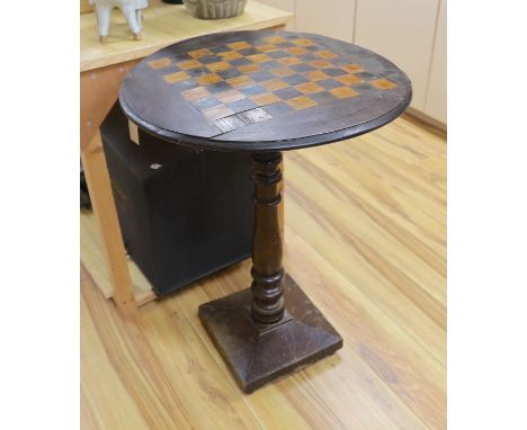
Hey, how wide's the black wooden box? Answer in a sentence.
The true width of the black wooden box is 0.37 meters.

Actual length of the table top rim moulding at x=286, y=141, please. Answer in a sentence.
At full length, the table top rim moulding at x=286, y=141 measures close to 0.53 meters.

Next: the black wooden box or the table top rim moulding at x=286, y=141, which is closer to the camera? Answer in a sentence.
The black wooden box and the table top rim moulding at x=286, y=141 differ in depth, and the closer of them is the table top rim moulding.

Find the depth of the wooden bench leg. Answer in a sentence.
From the lens, the wooden bench leg is about 1.91 meters away.

